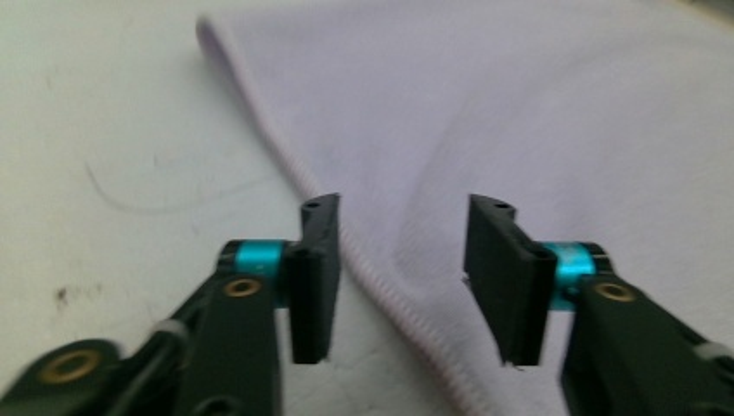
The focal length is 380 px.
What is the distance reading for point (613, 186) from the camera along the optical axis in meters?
0.183

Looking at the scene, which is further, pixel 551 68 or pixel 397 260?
pixel 551 68

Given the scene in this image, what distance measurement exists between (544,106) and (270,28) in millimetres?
167

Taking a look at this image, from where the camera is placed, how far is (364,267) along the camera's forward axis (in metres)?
0.136

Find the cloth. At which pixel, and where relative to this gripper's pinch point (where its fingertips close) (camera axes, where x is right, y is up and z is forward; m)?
[535,104], offset (0.087, 0.067, 0.102)

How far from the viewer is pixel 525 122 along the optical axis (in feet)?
0.669

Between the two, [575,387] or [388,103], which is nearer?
[575,387]

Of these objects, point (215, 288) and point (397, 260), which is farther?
point (397, 260)

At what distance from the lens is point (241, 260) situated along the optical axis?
7.7cm

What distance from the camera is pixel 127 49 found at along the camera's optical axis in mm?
194

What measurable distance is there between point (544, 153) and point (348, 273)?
0.122 m

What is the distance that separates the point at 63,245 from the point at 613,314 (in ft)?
0.515

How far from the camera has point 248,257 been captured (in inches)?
3.04

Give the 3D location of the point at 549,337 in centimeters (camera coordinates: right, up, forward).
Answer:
(5.6, -3.9, 11.4)

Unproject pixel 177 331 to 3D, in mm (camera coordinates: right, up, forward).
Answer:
(-31, -20, 61)

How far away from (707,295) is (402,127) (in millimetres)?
146

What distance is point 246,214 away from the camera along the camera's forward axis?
0.470ft

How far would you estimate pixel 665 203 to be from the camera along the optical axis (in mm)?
181
